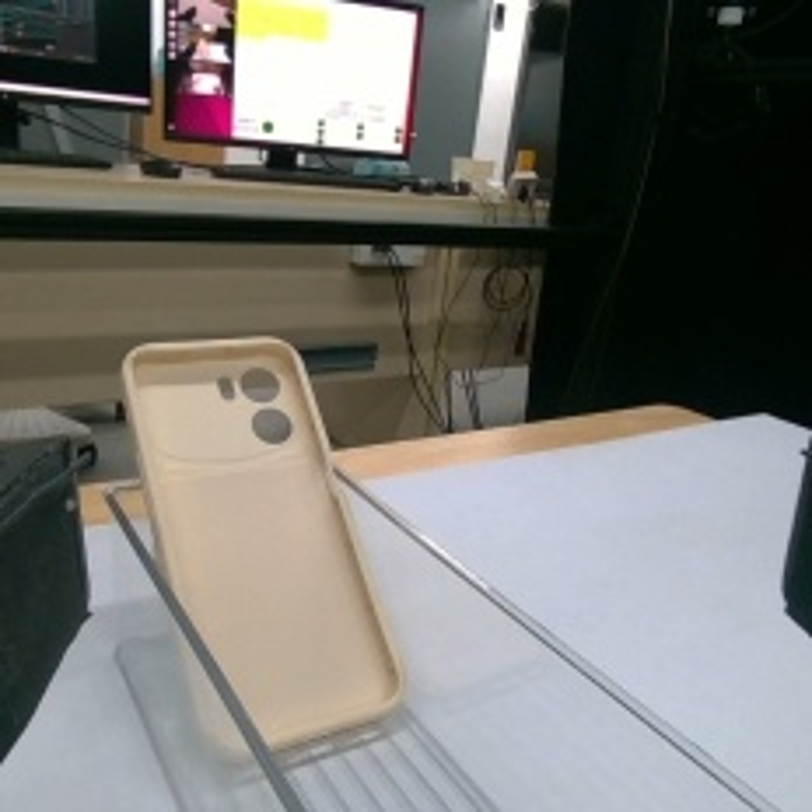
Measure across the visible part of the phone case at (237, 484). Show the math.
Real size ≈ 16.8 cm
Endpoints: (193, 345), (318, 735)
Size in pixels = √((318 - 193)² + (735 - 345)²) = 410 px
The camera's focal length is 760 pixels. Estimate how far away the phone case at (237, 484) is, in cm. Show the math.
Depth = focal length · real size / size in pixels = 760 · 16.8 / 410 = 31.1 cm
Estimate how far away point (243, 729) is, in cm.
17.7
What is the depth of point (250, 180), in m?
1.707
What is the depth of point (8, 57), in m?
1.510
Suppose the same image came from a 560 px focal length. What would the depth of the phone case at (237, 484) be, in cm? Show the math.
Depth = focal length · real size / size in pixels = 560 · 16.8 / 410 = 22.9 cm
